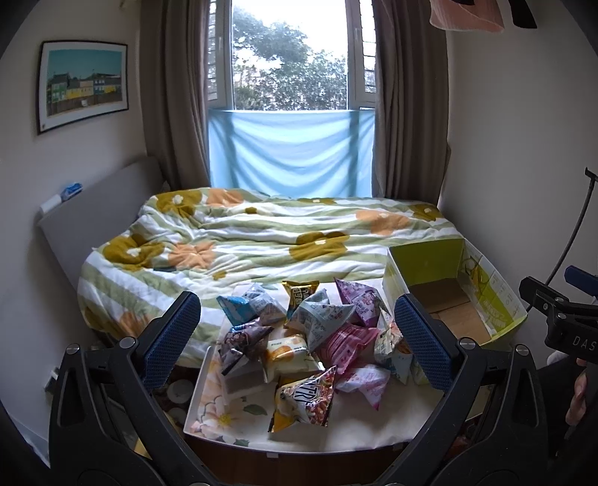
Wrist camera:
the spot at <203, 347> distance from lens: 65 centimetres
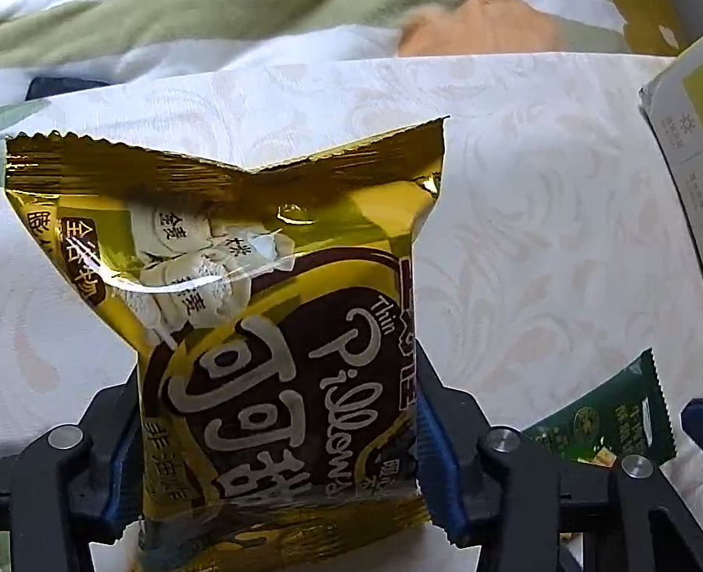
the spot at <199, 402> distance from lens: 8 centimetres
